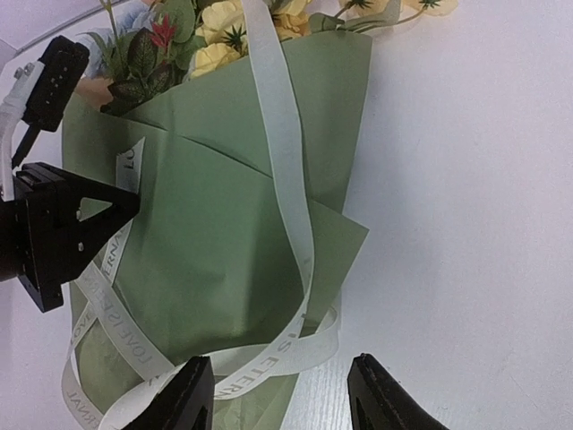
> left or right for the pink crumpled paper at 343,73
I can't answer that: there isn't a pink crumpled paper in the photo.
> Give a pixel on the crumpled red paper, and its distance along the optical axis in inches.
I don't see the crumpled red paper anywhere in the frame.
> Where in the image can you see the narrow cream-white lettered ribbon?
286,179
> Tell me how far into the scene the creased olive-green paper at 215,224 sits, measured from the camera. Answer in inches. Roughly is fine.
Roughly 7in
